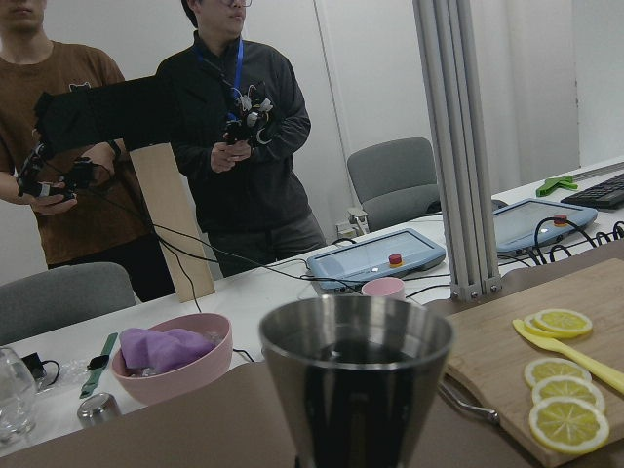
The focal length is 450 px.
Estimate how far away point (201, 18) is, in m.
1.464
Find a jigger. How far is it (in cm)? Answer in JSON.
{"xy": [363, 409], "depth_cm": 17.8}
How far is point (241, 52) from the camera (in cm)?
151.3
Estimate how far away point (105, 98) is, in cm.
101.3
